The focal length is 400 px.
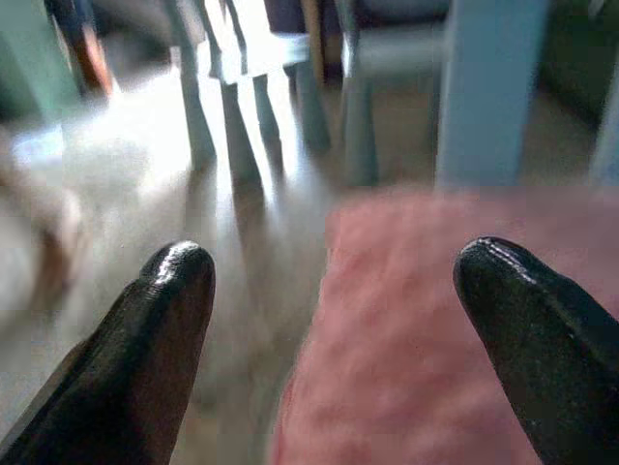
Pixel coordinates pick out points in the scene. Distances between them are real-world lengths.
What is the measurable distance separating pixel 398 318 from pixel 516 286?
0.10 metres

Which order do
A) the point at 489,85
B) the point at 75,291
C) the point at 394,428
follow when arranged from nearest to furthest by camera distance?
the point at 394,428
the point at 489,85
the point at 75,291

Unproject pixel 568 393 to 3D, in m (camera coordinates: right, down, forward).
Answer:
(0.043, 0.027, 0.065)

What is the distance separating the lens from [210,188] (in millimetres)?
1023

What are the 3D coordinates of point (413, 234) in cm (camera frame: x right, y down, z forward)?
(5.6, 0.1, 21.3)

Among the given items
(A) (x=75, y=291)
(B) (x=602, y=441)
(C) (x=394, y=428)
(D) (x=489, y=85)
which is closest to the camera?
(B) (x=602, y=441)

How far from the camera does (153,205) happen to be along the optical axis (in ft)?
3.20

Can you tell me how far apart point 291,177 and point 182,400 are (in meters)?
0.97

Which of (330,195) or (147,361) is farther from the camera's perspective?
(330,195)

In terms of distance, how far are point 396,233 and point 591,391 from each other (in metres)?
0.16

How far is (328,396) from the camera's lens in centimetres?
15.9

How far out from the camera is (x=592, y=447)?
0.203ft

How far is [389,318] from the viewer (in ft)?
0.57

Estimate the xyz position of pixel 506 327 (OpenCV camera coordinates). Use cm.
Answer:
(4.1, 2.0, 8.2)

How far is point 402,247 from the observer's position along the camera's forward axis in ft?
0.69

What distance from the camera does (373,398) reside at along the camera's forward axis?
150 mm

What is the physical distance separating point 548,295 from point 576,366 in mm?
14

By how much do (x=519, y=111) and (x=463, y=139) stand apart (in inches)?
1.27

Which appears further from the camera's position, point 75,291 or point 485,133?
point 75,291

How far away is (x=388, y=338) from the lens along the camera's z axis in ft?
0.55

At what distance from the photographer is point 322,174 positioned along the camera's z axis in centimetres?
102.7

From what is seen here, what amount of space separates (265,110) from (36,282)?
79.5cm

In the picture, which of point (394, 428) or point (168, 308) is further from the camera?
point (394, 428)
